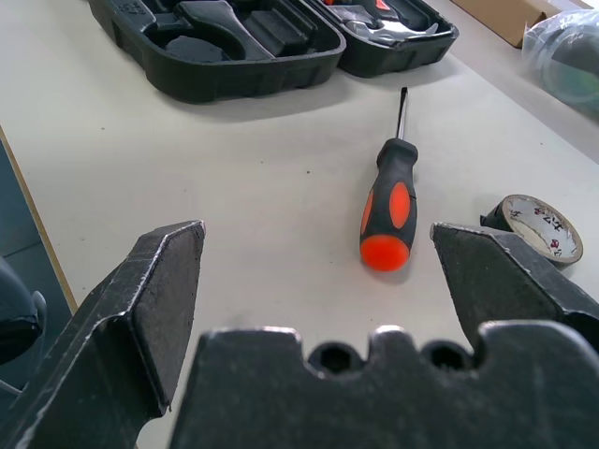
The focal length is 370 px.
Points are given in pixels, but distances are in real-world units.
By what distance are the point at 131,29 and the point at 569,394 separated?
0.242m

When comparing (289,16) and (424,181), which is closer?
(424,181)

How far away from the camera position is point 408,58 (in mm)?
305

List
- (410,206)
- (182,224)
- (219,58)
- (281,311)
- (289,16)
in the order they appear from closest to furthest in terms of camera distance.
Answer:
(182,224)
(281,311)
(410,206)
(219,58)
(289,16)

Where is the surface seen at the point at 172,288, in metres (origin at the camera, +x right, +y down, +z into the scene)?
(-0.025, 0.014, 0.074)

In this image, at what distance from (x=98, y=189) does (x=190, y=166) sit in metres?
0.044

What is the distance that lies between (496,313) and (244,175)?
14.1cm

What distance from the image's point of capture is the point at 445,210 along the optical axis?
205mm

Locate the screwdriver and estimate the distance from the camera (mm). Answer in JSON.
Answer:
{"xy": [391, 201], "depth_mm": 184}

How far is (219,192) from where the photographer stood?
18.0 cm

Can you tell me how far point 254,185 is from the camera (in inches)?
7.38

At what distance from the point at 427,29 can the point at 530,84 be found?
0.452 ft

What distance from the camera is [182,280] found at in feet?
0.269

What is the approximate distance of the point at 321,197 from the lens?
0.193m

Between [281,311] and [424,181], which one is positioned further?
[424,181]

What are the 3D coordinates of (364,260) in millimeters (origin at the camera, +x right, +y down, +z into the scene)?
(33, 19, 174)

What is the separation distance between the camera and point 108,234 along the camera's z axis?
15.1 centimetres

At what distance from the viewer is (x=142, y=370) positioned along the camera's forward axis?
0.061m
